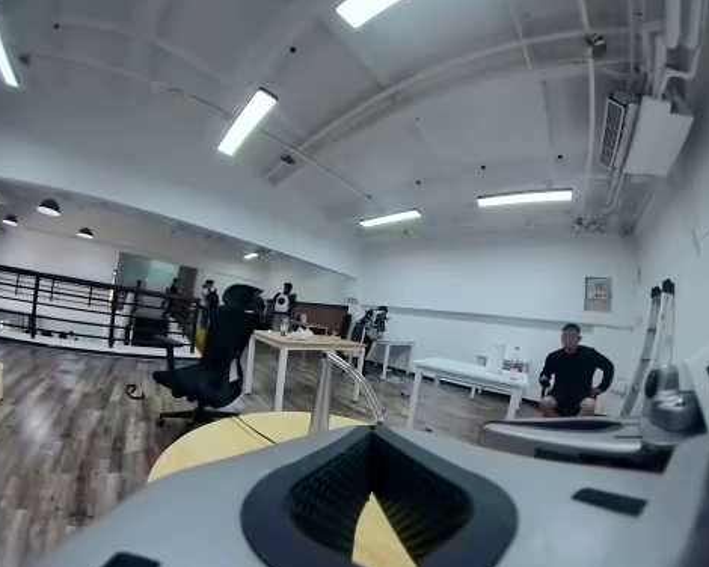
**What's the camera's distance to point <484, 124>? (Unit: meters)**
2.235 meters or so.

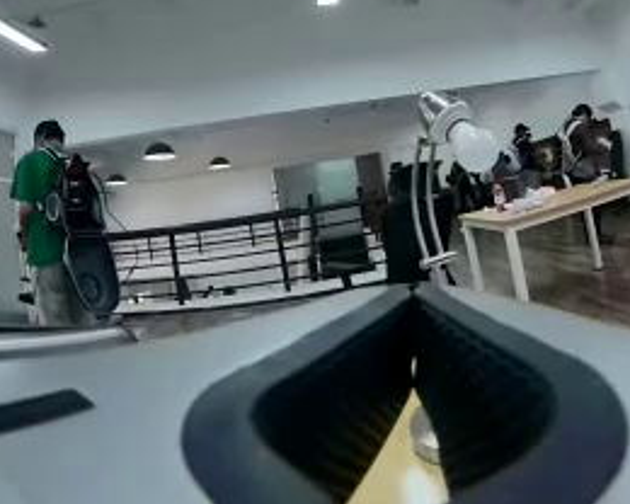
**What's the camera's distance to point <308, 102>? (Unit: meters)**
4.142 meters or so.

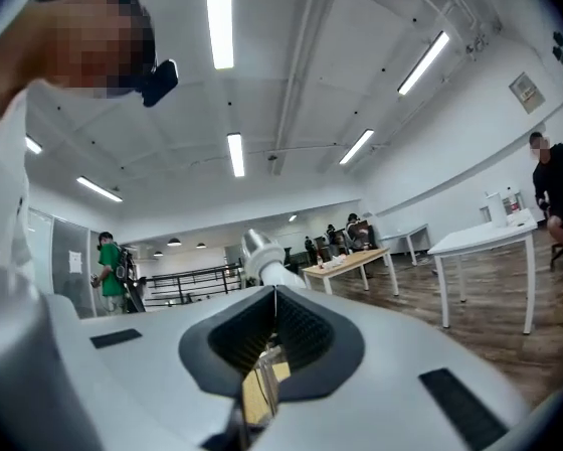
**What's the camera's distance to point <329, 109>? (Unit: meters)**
2.482 meters or so.

